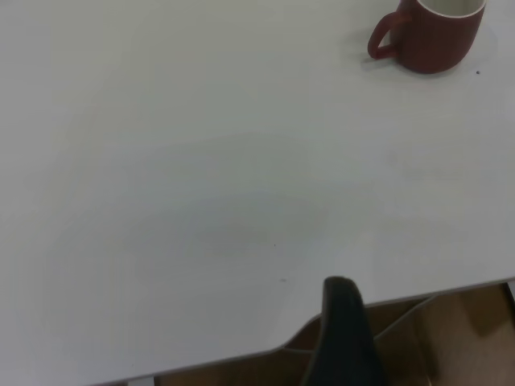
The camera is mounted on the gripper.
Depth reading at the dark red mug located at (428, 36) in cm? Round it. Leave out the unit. 53
